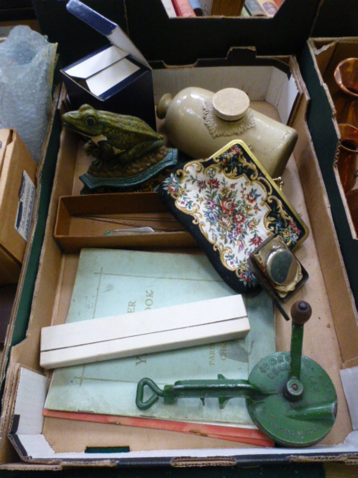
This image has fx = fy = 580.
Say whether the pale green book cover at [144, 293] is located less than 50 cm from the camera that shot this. no
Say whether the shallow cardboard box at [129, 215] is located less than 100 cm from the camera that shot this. yes
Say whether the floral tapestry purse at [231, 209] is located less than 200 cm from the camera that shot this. yes
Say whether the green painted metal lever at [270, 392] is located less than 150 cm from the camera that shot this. yes
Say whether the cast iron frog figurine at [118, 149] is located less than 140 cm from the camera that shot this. yes
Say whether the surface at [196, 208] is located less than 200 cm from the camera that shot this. yes
